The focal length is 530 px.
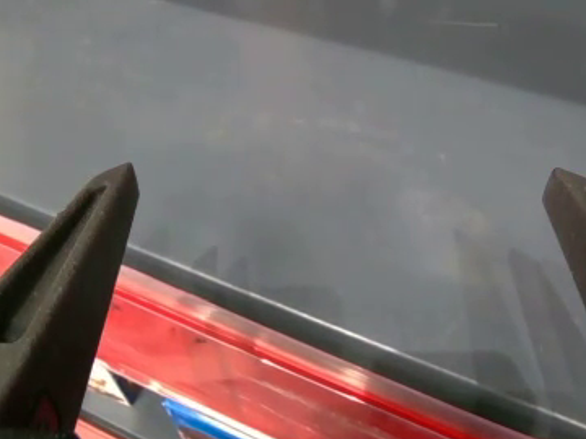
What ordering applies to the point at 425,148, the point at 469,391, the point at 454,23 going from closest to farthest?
the point at 469,391 < the point at 425,148 < the point at 454,23

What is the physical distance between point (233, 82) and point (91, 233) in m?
0.144

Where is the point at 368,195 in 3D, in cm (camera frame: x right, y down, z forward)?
(2.7, -0.8, 18.9)

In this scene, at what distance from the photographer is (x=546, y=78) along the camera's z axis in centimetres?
22.4

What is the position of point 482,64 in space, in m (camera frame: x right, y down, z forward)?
(0.084, -0.069, 0.231)

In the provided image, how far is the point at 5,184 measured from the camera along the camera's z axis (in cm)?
19.4

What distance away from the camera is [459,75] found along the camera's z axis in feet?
0.743

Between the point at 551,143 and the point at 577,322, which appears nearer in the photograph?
the point at 577,322

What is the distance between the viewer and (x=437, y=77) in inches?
8.90

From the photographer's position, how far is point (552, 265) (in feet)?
0.558

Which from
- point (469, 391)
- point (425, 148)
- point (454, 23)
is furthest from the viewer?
point (454, 23)

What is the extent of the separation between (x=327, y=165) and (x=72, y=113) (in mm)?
107

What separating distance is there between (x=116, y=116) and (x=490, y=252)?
5.97 inches

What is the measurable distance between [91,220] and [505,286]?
12.5cm

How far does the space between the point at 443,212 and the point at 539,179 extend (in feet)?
0.133

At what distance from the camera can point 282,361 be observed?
15.7 centimetres

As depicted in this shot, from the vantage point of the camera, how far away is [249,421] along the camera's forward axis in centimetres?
18.0

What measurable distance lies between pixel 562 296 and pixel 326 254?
0.245ft

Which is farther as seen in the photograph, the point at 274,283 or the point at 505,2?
the point at 505,2

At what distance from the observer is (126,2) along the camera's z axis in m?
0.265

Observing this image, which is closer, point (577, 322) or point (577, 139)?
point (577, 322)

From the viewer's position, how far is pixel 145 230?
0.183m

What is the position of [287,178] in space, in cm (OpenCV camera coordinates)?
(-0.2, -1.5, 19.4)
